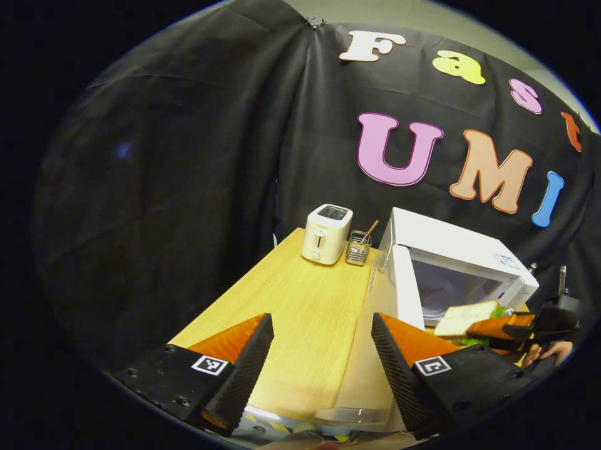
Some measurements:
Comparing pixel 416,259 and pixel 266,292, the smaller distance from the camera belongs to pixel 416,259.
The estimated distance from pixel 266,292 to pixel 293,237 is 337 mm.
From pixel 384,282 to pixel 290,359 it is 239 mm.
